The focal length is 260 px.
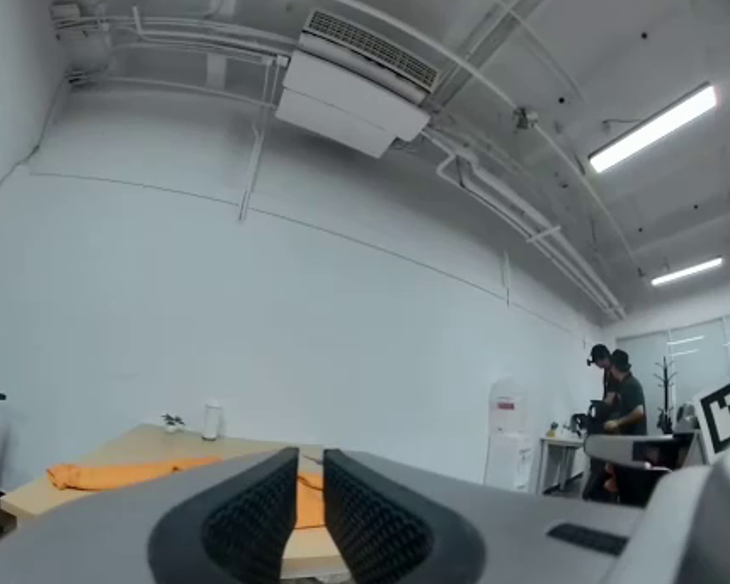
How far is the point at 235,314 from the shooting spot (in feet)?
4.226

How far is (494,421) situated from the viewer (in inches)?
80.31

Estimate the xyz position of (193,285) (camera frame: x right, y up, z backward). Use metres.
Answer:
(-0.932, 0.060, -1.213)

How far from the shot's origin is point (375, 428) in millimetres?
1504

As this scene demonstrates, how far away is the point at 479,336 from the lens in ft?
7.376

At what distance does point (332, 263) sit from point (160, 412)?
1.358 metres

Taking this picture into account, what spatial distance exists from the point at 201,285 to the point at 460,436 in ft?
7.015

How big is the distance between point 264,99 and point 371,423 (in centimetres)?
245.9

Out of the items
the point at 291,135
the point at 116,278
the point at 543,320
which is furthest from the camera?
the point at 543,320

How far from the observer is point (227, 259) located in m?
1.354

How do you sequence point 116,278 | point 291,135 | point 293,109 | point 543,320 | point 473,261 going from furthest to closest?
point 543,320, point 473,261, point 291,135, point 293,109, point 116,278

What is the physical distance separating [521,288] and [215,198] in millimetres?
3157

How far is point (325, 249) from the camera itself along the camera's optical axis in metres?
1.709

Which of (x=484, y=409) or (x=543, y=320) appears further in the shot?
(x=543, y=320)

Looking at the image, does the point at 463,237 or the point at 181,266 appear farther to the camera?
the point at 463,237

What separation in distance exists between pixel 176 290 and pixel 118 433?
32.69 inches

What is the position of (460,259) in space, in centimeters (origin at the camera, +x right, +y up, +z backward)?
(88.4, 30.6, -240.9)

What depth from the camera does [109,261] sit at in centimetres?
99.9

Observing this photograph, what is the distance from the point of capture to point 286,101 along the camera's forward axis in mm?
1510

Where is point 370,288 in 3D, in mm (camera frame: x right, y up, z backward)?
(37, 24, -1793)

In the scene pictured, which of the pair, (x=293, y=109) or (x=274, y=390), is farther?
(x=293, y=109)

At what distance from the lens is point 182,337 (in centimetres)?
110.6

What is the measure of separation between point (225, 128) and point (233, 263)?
1.135 m
